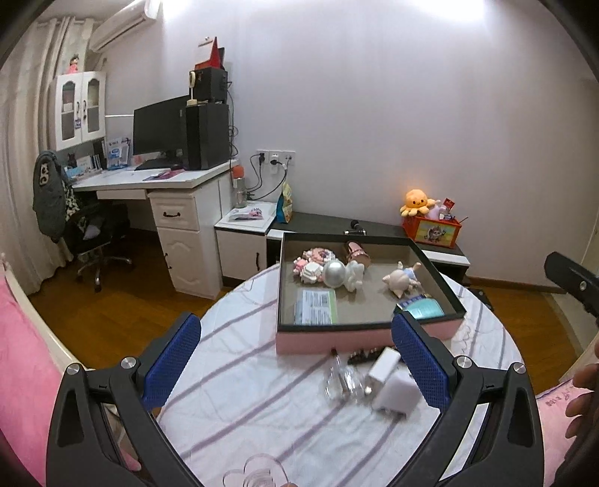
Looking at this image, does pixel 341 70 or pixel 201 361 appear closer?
pixel 201 361

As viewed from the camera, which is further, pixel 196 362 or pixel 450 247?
pixel 450 247

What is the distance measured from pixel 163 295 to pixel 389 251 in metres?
1.39

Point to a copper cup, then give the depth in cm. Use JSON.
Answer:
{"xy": [357, 253], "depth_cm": 42.1}

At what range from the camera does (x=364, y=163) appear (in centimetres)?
127.4

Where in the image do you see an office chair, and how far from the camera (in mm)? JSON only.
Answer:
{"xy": [97, 247], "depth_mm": 1200}

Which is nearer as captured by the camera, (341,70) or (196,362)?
(196,362)

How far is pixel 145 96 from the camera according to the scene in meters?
1.25

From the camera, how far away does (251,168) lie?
4.608ft

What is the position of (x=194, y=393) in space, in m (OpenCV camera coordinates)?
(-0.117, 0.173, 0.213)

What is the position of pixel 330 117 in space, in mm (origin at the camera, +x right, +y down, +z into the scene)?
(209, -748, 1178)

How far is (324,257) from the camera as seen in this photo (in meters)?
0.44

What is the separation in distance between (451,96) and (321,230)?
1.20 m

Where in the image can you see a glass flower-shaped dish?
[254,472]

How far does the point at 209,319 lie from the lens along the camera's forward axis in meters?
0.32

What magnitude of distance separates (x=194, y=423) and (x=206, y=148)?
3.947ft

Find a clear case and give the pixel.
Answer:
(314, 307)

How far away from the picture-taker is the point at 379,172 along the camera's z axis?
128.2cm

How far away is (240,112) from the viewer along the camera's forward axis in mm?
1242

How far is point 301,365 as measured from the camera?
0.27m

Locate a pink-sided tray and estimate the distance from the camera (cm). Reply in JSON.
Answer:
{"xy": [359, 339], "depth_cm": 27.0}

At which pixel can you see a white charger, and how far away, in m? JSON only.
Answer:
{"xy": [383, 369], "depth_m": 0.225}

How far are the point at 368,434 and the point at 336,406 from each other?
53 mm
